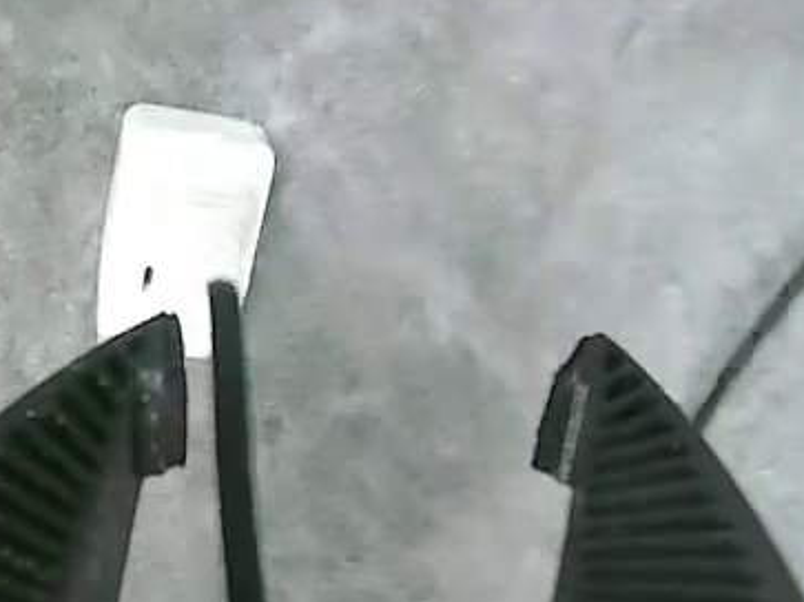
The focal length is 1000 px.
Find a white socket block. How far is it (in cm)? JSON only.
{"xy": [191, 189], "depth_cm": 20.4}
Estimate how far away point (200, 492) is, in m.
0.246
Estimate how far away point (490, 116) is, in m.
0.223
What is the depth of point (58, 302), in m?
0.221
